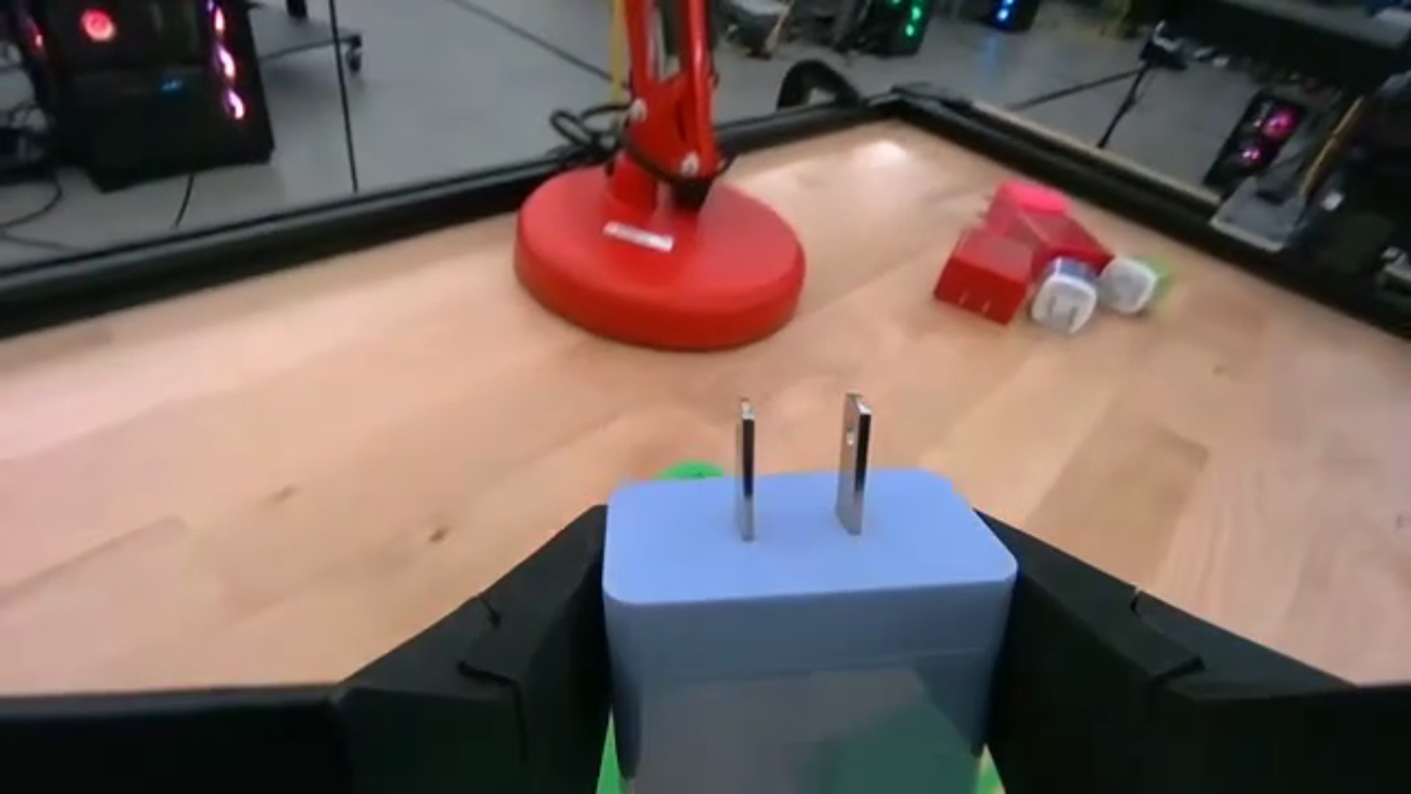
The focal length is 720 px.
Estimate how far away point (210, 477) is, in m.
0.22
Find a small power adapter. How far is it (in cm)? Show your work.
Position in the image: (805, 587)
Edges: (605, 594), (1008, 594)
Size in the image = 1008 - 605 = 403 px
Actual size ≈ 4.5 cm
Depth = focal length × actual size / size in the image = 720 × 4.5 / 403 = 8.0 cm
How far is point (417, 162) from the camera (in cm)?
227.3
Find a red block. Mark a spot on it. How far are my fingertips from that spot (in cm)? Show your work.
Where the fingertips would meet: at (777, 529), depth ≈ 11.0 cm
Red block: at (982, 285), depth ≈ 38.8 cm
Ahead = object depth - fingertip depth = 38.8 - 11.0 = 27.8 cm
Right of the fingertips ≈ 13.8 cm
Down from the fingertips ≈ -8.4 cm
Total distance = √(ahead² + right² + down²) = √(27.8² + 13.8² + (-8.4)²) = 32.2 cm
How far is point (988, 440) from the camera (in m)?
0.31
